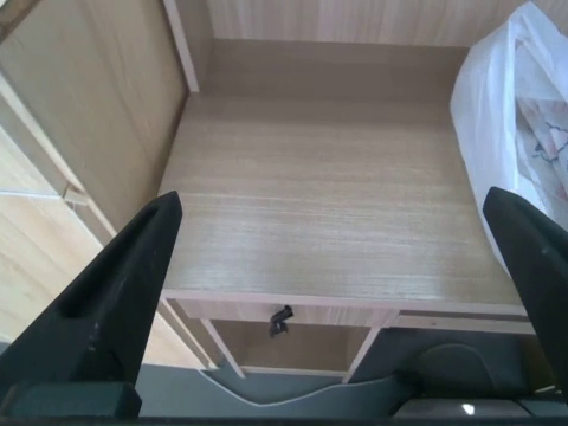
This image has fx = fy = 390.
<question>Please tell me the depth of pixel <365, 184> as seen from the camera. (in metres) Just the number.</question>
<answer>0.516</answer>
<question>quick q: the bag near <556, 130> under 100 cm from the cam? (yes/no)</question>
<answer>yes</answer>
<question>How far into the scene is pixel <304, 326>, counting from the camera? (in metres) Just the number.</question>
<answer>1.003</answer>
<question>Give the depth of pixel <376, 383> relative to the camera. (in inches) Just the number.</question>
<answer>40.7</answer>
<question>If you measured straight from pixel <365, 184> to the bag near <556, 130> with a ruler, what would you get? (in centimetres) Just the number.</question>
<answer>27.2</answer>
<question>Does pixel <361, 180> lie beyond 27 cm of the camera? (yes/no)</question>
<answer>yes</answer>
